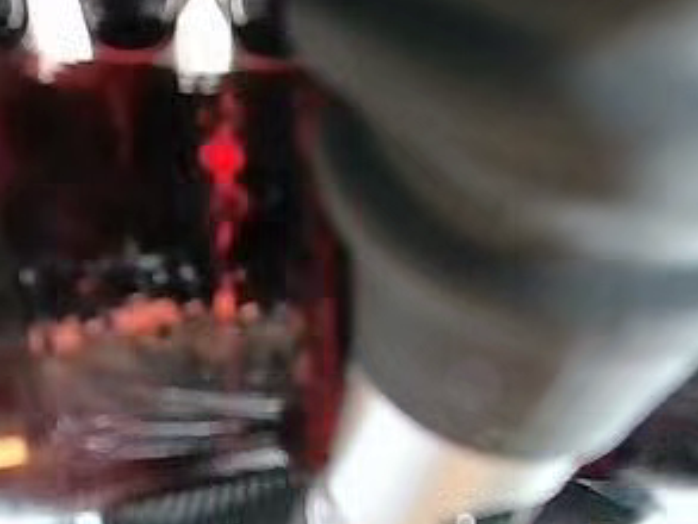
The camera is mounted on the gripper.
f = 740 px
Pixel (632, 482) — depth?
[A] 23cm [B] 51cm [C] 11cm
=> [C]
So how far is pixel (284, 167) from pixel (160, 506) in centimeters? Roughly is fine.
=> 6cm
What distance separates pixel (1, 113) from the camera?
[A] 9cm [B] 1cm [C] 4cm [D] 2cm
=> [A]
